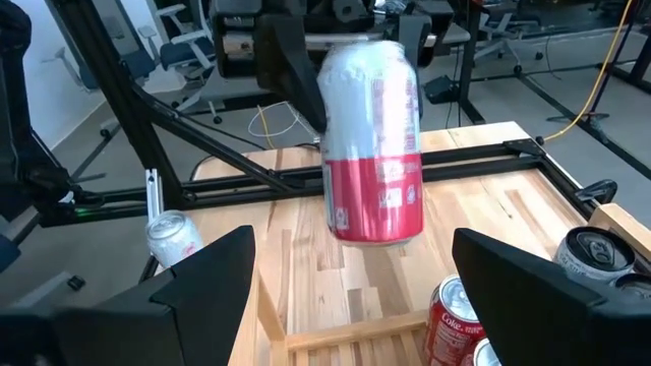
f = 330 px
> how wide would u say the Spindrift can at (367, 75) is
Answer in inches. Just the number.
2.4
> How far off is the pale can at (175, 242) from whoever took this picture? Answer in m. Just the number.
0.440
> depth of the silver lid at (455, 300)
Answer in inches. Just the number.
12.6
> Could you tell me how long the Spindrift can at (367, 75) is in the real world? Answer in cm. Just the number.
12.1
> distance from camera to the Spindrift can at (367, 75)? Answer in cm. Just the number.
18.6
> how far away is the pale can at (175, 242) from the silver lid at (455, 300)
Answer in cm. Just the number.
35.3
